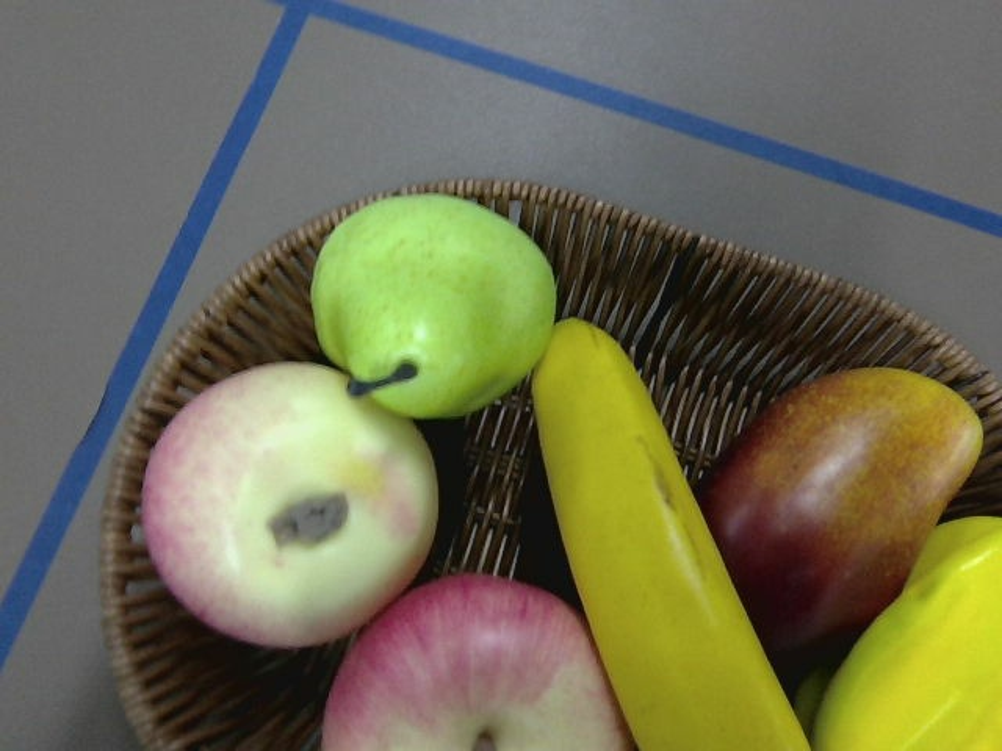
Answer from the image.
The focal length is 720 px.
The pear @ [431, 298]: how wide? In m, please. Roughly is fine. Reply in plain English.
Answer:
The estimated width of the pear @ [431, 298] is 0.07 m.
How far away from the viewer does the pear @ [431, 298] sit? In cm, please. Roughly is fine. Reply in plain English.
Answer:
The pear @ [431, 298] sits 20 cm from the camera.
